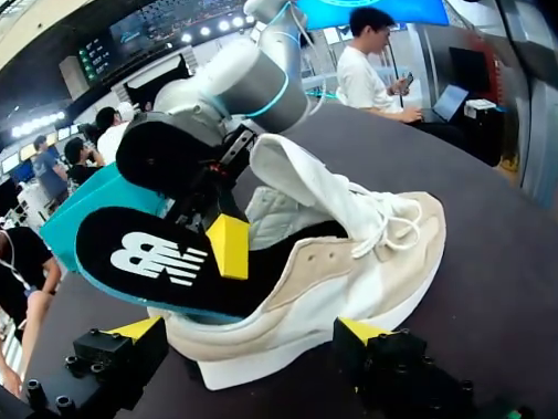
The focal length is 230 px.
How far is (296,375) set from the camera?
157 mm

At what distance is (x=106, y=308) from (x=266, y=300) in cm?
31.5

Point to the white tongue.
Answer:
[303, 177]

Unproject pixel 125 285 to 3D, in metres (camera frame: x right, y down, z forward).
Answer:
(-0.067, 0.033, 0.083)

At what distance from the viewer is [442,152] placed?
0.39 metres

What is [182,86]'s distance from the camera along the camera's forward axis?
26.5cm

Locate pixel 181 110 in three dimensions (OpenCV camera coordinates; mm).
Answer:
(-110, -120, 240)

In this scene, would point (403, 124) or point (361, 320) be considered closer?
point (361, 320)

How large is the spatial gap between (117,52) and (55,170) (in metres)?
3.66

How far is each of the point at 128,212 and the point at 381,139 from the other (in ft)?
1.74

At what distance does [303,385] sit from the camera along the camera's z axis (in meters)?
0.15

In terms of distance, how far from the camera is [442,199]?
28.3cm

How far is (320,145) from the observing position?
544 millimetres

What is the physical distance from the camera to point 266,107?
25.6cm

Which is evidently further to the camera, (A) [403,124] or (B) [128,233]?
(A) [403,124]

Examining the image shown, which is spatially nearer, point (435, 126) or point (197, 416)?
point (197, 416)

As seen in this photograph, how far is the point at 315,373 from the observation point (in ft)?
0.51

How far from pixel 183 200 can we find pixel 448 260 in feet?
0.92
